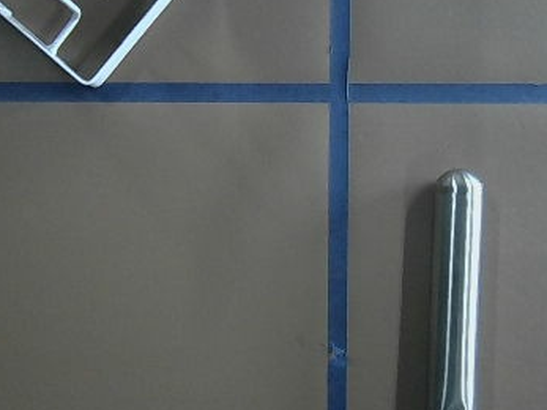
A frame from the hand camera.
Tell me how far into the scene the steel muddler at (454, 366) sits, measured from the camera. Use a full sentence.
The camera is separated from the steel muddler at (454, 366) by 36.4 centimetres.

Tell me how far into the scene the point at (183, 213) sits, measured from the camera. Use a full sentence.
The camera is separated from the point at (183, 213) by 36.9 centimetres.

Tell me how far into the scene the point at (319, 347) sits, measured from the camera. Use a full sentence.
The camera is separated from the point at (319, 347) by 37.2 centimetres.

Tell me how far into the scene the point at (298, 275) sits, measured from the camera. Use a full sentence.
The camera is separated from the point at (298, 275) by 37.0 centimetres.

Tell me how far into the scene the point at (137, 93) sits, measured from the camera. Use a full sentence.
The camera is separated from the point at (137, 93) by 36.6 centimetres.

